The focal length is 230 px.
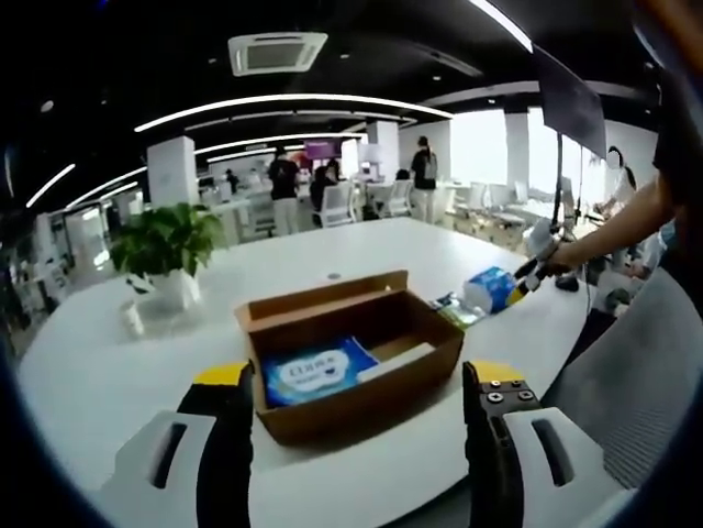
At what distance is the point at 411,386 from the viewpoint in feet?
0.919

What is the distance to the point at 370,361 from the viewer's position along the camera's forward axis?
1.071 feet

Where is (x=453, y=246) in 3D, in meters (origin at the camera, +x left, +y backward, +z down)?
(-0.377, -0.883, -0.063)

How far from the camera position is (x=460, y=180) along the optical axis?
16.947 feet

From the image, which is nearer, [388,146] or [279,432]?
[279,432]

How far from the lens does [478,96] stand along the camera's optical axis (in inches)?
141.50

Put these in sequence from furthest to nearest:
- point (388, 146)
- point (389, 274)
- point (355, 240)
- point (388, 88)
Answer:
point (388, 146)
point (388, 88)
point (355, 240)
point (389, 274)

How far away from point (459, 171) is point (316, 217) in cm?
423.9

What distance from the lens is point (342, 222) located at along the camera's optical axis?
3003 millimetres

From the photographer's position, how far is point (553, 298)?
0.475 m

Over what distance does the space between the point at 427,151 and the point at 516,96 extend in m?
2.962

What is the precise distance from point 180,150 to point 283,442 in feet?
19.425

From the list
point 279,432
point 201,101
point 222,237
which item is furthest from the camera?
point 201,101

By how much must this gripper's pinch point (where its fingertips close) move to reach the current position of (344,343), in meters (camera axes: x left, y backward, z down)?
(0.023, -0.251, 0.086)

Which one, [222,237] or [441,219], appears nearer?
[222,237]

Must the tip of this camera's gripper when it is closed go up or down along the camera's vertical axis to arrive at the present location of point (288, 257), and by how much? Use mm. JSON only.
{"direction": "up", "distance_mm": 68}

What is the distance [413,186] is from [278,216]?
2.155 metres

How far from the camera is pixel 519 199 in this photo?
3.408m

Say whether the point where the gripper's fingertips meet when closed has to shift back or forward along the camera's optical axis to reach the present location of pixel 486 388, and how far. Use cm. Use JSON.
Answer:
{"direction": "back", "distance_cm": 4.8}

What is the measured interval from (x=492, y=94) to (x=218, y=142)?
7067mm

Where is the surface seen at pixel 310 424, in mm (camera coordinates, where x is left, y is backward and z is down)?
(58, -224, 192)

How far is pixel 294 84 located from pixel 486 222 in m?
4.453

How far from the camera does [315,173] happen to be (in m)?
2.962

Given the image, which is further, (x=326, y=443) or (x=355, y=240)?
(x=355, y=240)

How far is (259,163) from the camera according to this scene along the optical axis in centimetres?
596.7

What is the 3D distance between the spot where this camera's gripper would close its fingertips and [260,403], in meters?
0.189

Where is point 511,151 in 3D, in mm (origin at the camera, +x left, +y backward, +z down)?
(-3362, -3909, -2457)
